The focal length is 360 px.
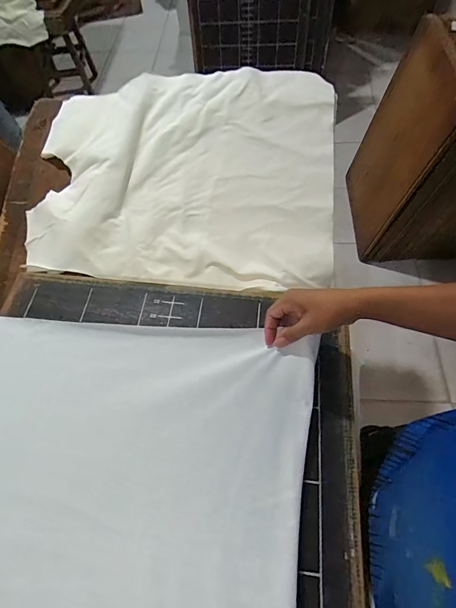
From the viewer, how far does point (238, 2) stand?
5.777 ft

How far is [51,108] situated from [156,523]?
1.012m

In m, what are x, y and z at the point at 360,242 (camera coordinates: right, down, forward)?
(0.714, -0.333, 1.952)

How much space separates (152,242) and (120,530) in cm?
57.0

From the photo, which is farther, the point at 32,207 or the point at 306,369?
the point at 32,207

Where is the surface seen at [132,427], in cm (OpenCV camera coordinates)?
(-13.7, 17.7, 51.9)

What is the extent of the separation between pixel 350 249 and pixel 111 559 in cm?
177.2

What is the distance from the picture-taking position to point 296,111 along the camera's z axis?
86.8 cm

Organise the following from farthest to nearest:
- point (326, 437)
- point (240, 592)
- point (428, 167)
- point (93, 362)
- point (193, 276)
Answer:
point (428, 167) → point (193, 276) → point (93, 362) → point (326, 437) → point (240, 592)

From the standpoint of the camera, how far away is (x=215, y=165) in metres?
0.857

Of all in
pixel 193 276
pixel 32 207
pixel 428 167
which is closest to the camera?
pixel 193 276

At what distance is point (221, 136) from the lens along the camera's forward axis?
87.0cm

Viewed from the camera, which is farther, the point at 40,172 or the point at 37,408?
the point at 40,172

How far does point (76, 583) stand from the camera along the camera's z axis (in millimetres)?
436

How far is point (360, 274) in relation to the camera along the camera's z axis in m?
1.776

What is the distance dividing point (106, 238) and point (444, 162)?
125.7 centimetres

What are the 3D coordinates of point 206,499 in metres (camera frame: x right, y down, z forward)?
(-0.027, 0.254, 0.469)

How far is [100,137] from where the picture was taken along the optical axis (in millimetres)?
888

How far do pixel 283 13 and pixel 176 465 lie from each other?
211.5 cm

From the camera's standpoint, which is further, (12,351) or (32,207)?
(32,207)

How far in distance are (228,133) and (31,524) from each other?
2.772ft

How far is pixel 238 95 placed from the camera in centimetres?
88.3

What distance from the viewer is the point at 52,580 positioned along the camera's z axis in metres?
0.442
